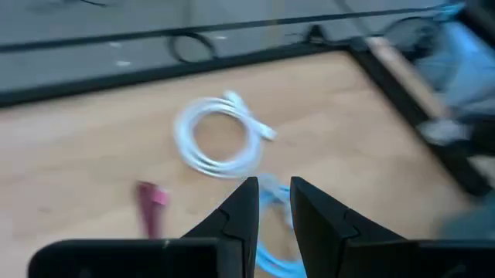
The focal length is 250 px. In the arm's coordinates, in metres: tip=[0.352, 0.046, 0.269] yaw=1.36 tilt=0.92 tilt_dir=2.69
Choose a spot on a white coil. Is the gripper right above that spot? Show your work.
White coil: pixel (220, 139)
Going straight down, the gripper lands at: (195, 255)
Gap right in the image ≈ 0.024 m
Gap up in the image ≈ 0.187 m
Image right, in the arm's axes = (cos(yaw), sin(yaw)) = (cos(1.36), sin(1.36)) = (0.209, 0.978)
Image up, in the arm's axes = (-sin(yaw), cos(yaw)) = (-0.978, 0.209)
Move = gap right * image right + gap up * image up = 0.024 * (0.209, 0.978) + 0.187 * (-0.978, 0.209) = (-0.178, 0.063) m
New position = tip + move = (0.352, 0.046) + (-0.178, 0.063) = (0.174, 0.109) m
Length of the move = sqrt((-0.178)^2 + 0.063^2) = 0.189 m
Lined up (within 0.02 m)? 0.189 >= 0.02, so no
